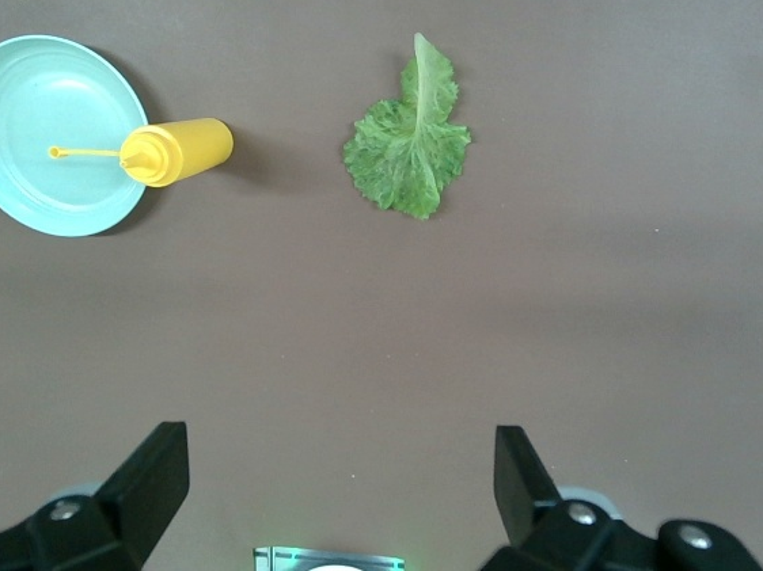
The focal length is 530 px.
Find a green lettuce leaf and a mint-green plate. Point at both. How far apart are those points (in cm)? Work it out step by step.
Green lettuce leaf: pixel (406, 153), depth ≈ 52.0 cm
Mint-green plate: pixel (38, 92), depth ≈ 52.7 cm
Gap across the image ≈ 37.8 cm
Depth gap = 52.7 - 52.0 = 0.7 cm
Straight-line distance = √(gap across the image² + depth gap²) = √(37.8² + 0.7²) = 37.8 cm
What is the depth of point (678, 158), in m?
0.521
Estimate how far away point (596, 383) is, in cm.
59.4
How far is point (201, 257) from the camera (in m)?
0.576
